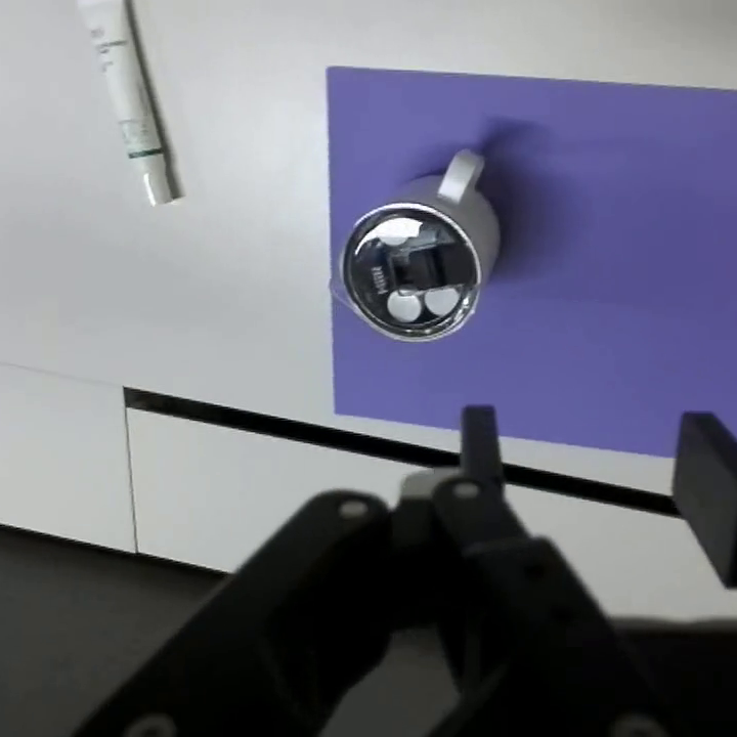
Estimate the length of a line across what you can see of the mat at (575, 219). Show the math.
Physical span ≈ 25.6 cm
Endpoints: (560, 443), (585, 82)
Span in the image = √((585 - 560)² + (443 - 82)²) = 362 px
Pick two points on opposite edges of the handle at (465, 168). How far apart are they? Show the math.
Physical span ≈ 3.1 cm
Endpoints: (451, 200), (473, 151)
Span in the image = √((473 - 451)² + (200 - 151)²) = 54 px
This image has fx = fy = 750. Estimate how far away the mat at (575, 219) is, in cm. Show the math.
Depth = focal length · physical span / span in the image = 750 · 25.6 / 362 = 53.0 cm
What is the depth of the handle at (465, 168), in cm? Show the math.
Depth = focal length · physical span / span in the image = 750 · 3.1 / 54 = 43.1 cm
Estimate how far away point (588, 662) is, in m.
0.08
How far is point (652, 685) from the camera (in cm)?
7.5
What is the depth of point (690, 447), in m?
0.16
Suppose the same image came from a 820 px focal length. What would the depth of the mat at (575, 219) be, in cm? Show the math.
Depth = focal length · physical span / span in the image = 820 · 25.6 / 362 = 58.0 cm
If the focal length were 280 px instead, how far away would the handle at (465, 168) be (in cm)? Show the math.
Depth = focal length · physical span / span in the image = 280 · 3.1 / 54 = 16.1 cm
